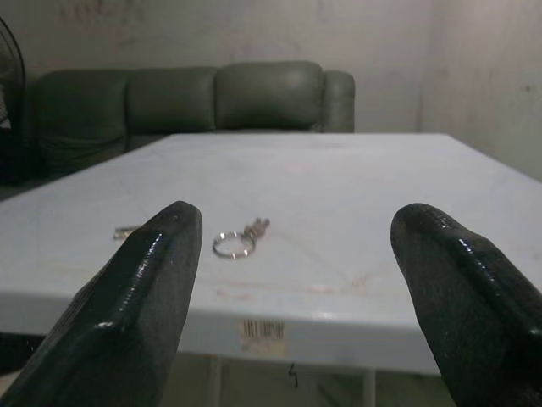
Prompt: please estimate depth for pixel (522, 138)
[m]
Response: 0.917 meters

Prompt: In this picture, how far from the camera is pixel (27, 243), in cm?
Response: 34.5 centimeters

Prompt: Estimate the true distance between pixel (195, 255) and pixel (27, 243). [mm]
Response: 335 millimeters

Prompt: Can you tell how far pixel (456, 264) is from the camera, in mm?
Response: 70 millimeters

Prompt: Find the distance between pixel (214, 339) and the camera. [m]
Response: 0.242 meters

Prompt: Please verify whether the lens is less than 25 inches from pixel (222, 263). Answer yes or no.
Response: yes

